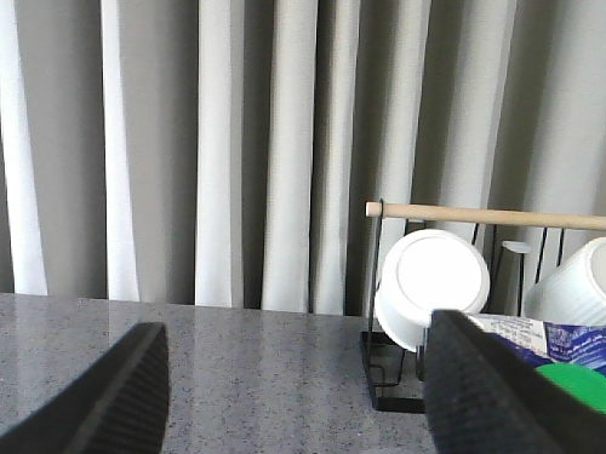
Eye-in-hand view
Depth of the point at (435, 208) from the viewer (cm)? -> About 55.5 centimeters.
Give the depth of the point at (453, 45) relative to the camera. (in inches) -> About 25.6 inches.
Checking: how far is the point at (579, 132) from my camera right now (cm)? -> About 64.5 centimeters.
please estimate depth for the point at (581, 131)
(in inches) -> About 25.4 inches.
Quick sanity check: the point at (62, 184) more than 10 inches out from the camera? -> Yes.
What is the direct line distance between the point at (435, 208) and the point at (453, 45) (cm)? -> About 21.2 centimeters.
